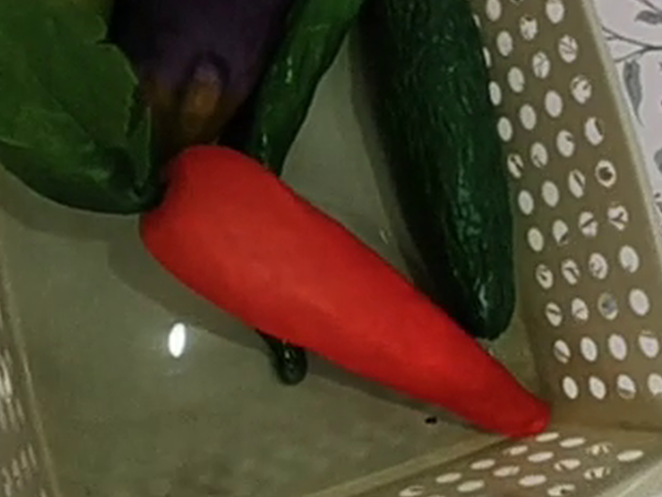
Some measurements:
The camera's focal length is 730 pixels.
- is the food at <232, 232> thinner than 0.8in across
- No.
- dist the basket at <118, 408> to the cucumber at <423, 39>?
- 6.5in.
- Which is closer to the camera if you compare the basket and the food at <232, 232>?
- The food.
